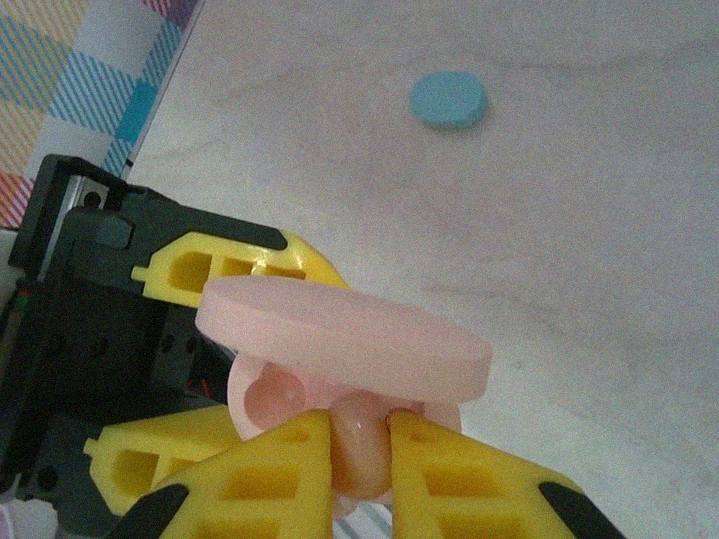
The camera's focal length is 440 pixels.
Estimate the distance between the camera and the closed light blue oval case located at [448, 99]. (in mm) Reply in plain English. About 343 mm.
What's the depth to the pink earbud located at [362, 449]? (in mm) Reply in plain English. About 83 mm from the camera.
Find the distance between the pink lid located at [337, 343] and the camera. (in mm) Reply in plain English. Estimated at 70 mm.
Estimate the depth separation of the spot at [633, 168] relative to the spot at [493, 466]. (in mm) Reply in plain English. Roughly 234 mm farther from the camera.
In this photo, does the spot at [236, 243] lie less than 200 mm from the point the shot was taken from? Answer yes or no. Yes.
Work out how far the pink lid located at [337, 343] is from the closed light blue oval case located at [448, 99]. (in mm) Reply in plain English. The distance is about 319 mm.
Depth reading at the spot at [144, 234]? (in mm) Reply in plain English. It's about 114 mm away.
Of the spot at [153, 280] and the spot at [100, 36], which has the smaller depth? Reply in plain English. The spot at [153, 280], it seems.
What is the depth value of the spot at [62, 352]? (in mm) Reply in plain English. The spot at [62, 352] sits about 117 mm away.
